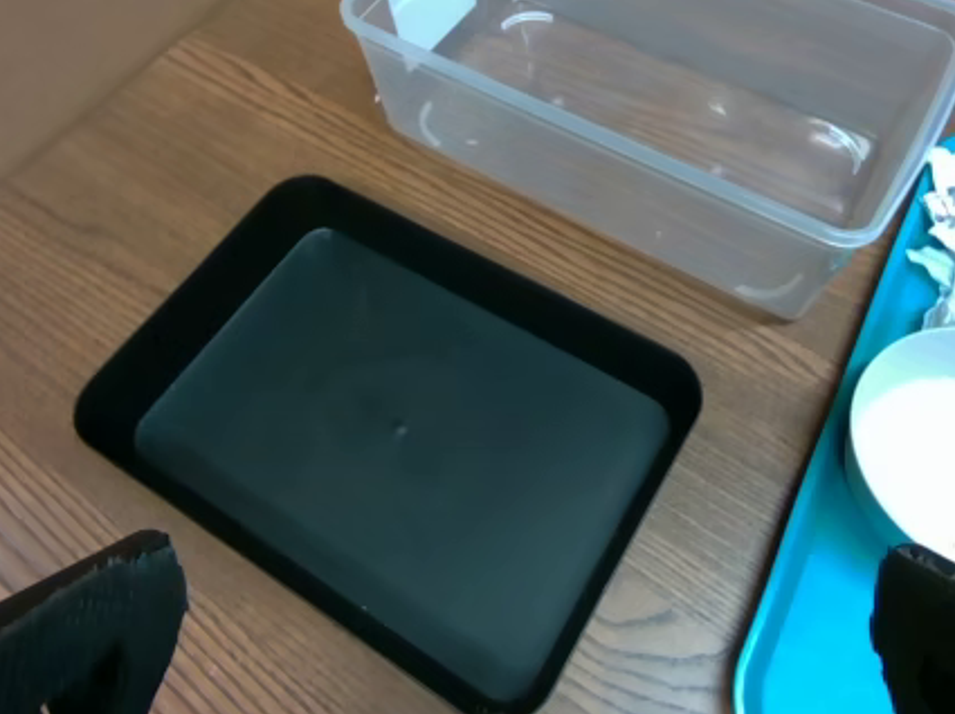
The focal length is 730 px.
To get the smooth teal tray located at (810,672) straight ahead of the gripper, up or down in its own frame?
down
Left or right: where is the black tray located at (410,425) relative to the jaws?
left
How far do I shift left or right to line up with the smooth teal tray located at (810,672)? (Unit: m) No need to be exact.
0.13 metres right
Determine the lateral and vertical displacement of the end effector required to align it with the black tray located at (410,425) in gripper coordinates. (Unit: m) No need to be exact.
0.06 metres left; 0.15 metres down
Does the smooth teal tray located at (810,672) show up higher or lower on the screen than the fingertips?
lower
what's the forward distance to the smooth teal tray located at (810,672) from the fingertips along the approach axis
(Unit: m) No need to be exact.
0.15 metres
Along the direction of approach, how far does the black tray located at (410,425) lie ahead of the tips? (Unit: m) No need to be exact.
0.25 metres
